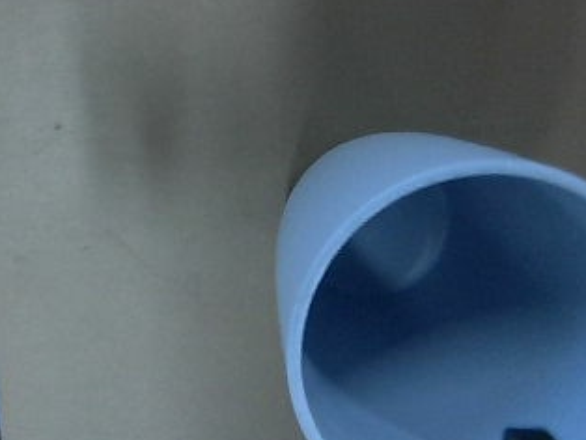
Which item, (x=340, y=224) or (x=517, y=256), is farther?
(x=517, y=256)

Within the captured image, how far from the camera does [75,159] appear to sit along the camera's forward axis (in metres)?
0.265

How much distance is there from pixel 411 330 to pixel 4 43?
15.0 cm

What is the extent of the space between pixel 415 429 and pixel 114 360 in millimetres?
106

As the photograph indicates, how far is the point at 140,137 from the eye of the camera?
26.5 centimetres

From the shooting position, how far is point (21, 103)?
0.258 metres

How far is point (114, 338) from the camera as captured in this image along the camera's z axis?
28.1 cm

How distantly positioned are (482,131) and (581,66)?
36 millimetres

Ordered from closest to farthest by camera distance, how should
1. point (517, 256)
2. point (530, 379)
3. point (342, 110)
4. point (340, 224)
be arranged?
point (340, 224) → point (530, 379) → point (517, 256) → point (342, 110)

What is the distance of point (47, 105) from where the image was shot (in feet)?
0.850

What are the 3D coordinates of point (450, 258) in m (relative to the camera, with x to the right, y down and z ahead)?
(0.048, 0.011, 0.281)

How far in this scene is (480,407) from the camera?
231mm

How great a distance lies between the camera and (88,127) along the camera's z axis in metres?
0.262

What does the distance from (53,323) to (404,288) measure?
11.3cm

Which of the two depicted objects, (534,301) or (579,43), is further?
(579,43)

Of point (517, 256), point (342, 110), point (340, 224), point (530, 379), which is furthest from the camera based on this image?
point (342, 110)

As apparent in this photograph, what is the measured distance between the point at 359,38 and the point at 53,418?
0.519ft

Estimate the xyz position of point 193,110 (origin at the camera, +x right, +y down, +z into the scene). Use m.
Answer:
(-0.031, -0.034, 0.266)

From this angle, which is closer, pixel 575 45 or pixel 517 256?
pixel 517 256

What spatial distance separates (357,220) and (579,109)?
13.9 centimetres

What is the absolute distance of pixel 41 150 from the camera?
26.2cm

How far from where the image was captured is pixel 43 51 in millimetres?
255

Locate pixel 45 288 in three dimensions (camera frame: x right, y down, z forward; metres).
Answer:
(-0.079, 0.022, 0.274)
